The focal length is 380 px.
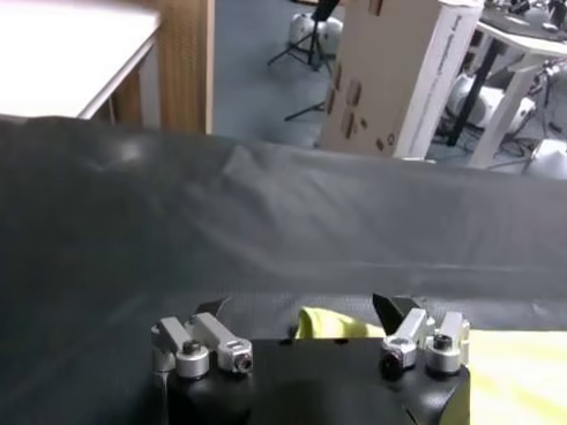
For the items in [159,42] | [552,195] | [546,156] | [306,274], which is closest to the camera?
[306,274]

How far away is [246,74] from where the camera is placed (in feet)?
9.176

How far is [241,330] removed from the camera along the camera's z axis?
0.231 m

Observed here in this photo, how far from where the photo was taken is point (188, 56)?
33.16 inches

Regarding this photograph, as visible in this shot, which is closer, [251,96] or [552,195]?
[552,195]

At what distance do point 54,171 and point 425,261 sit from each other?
31.5 cm

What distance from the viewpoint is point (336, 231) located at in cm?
31.4

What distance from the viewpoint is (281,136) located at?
7.035 ft

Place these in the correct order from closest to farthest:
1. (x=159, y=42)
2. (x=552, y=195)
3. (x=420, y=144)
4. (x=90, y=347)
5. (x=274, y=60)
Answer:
(x=90, y=347), (x=552, y=195), (x=159, y=42), (x=420, y=144), (x=274, y=60)

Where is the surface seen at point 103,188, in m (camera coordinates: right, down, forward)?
(-0.147, -0.019, 0.312)

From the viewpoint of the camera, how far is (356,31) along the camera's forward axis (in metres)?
1.365

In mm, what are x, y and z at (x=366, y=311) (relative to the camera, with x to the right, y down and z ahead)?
(56, 67, 256)

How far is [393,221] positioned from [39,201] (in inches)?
11.32

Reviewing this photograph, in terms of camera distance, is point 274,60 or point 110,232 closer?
point 110,232

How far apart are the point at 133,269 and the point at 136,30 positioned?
591mm

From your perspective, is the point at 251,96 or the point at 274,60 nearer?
the point at 251,96

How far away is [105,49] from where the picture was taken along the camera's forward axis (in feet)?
1.968

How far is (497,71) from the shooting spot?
2661mm

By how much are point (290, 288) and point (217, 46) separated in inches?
130.49

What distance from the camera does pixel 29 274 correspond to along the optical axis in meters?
0.240

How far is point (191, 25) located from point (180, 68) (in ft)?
0.343

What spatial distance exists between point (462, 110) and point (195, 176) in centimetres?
226.8

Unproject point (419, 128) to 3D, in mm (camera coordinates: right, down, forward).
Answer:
(391, -240, 1080)
